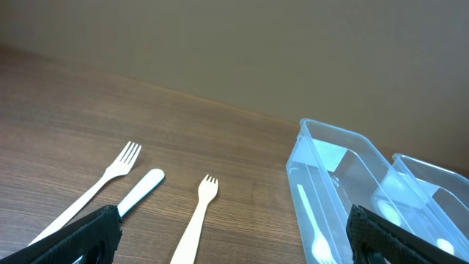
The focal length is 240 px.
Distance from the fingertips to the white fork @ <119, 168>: 283 mm.
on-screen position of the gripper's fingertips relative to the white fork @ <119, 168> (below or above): Below.
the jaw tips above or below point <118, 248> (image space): Above.
